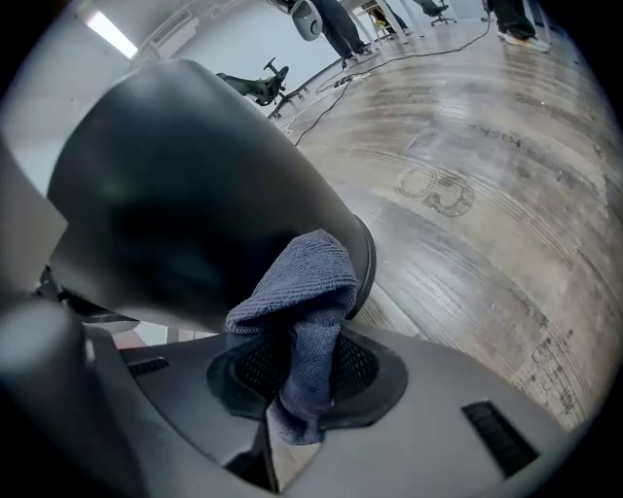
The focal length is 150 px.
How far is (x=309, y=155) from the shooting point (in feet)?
1.444

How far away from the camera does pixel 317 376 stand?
80 mm

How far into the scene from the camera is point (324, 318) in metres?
0.084

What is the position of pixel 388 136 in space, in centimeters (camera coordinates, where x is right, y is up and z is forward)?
(17.0, 23.8, 24.8)

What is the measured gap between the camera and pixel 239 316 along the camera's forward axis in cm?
7.1

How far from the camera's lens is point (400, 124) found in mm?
240

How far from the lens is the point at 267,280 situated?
8.1 centimetres

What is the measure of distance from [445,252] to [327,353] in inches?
6.37

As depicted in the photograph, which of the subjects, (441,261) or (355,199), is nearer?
(441,261)

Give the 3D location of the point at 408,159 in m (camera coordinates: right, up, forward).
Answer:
(0.169, 0.152, 0.202)

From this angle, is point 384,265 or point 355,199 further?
point 355,199

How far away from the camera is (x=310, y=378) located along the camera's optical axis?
0.261ft

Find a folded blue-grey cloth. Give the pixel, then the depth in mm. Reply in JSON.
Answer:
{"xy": [303, 280], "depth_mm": 71}

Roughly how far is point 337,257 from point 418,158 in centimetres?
25.2

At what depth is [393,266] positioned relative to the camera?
16.6 cm

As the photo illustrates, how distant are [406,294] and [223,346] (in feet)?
0.574

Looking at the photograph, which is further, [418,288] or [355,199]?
[355,199]

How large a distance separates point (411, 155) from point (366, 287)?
23.6cm
